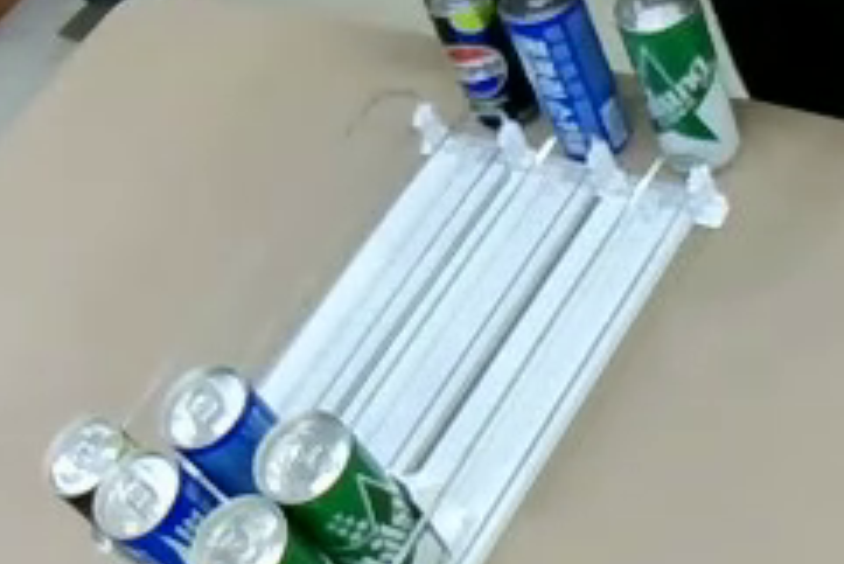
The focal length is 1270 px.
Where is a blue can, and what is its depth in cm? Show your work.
Position in the image: (215, 418)
Edge pixels: (189, 463), (256, 396)
Size in pixels = √((256 − 189)² + (463 − 396)²) = 95 px
True size ≈ 4.8 cm
Depth = focal length × true size ÷ size in pixels = 1270 × 4.8 ÷ 95 = 64.2 cm
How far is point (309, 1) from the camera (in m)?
2.706
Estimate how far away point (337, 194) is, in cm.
90.3
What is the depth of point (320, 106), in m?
0.971
